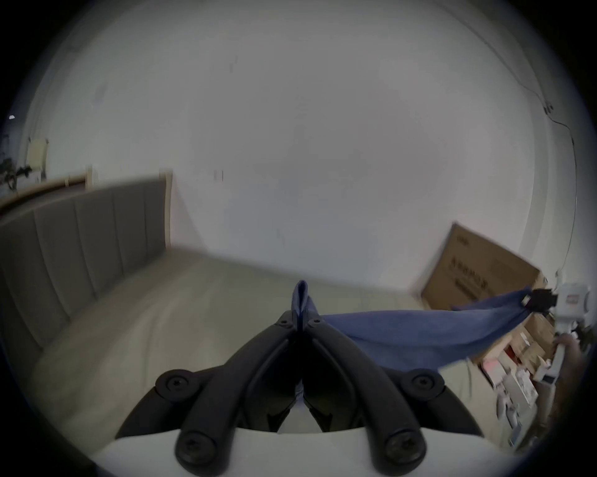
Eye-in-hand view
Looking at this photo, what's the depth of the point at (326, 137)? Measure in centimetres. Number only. 64
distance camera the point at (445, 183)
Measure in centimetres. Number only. 69
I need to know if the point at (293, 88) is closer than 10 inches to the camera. Nope
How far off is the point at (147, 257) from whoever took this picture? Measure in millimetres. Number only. 591
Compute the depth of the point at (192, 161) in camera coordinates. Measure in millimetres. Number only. 662
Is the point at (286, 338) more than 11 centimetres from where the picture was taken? Nope
